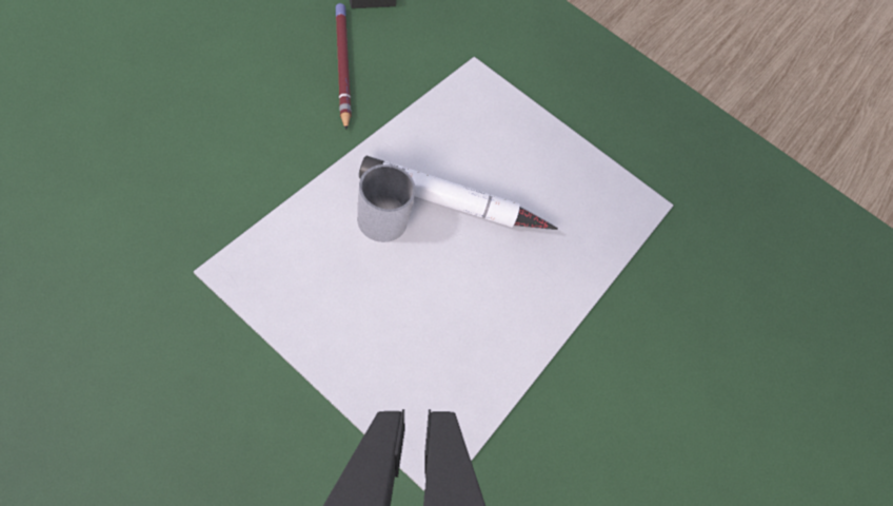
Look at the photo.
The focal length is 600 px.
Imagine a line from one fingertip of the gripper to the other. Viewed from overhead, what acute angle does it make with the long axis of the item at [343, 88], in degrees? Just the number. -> 83
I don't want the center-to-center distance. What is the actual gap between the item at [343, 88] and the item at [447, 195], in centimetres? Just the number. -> 3.4
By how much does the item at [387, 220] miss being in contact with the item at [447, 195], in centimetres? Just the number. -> 0.5
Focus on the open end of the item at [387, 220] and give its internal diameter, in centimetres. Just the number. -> 3.3
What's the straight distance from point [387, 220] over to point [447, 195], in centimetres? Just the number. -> 5.6
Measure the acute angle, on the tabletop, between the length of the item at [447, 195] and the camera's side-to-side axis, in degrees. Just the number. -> 15
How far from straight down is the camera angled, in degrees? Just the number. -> 30
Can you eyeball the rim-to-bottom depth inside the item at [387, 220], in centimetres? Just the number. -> 3.4
